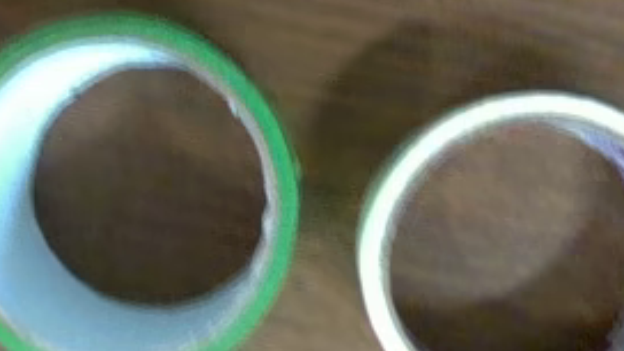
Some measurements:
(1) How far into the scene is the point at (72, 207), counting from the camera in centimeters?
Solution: 22.6 centimetres
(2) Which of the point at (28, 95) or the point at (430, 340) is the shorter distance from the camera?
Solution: the point at (28, 95)
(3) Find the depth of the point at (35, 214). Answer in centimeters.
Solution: 22.7 centimetres
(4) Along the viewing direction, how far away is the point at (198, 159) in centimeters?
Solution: 22.5 centimetres
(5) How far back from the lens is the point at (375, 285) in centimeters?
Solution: 20.2 centimetres
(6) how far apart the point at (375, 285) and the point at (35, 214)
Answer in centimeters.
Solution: 10.7 centimetres
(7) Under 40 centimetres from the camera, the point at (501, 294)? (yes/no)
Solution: yes
